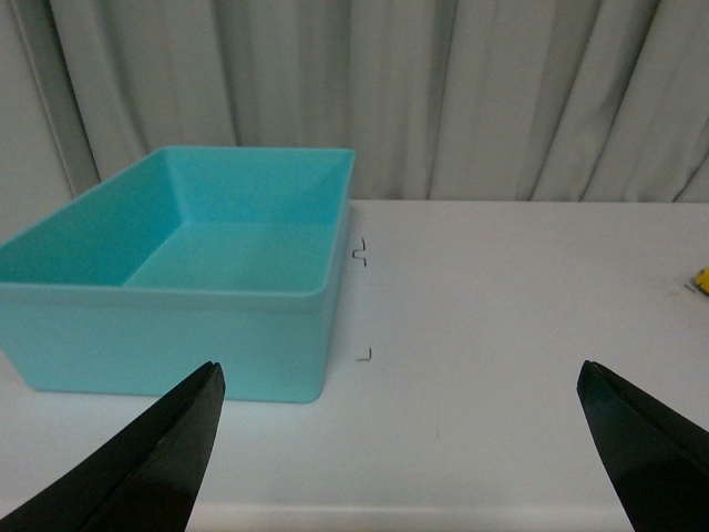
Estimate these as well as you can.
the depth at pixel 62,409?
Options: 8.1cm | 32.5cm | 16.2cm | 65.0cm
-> 32.5cm
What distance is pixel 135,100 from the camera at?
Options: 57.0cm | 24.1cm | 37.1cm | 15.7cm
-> 57.0cm
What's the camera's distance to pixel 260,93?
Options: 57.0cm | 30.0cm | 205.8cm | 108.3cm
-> 57.0cm
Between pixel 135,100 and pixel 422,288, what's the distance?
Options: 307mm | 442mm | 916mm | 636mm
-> 442mm
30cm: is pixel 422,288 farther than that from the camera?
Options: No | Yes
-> Yes
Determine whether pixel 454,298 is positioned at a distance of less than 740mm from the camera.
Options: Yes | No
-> Yes
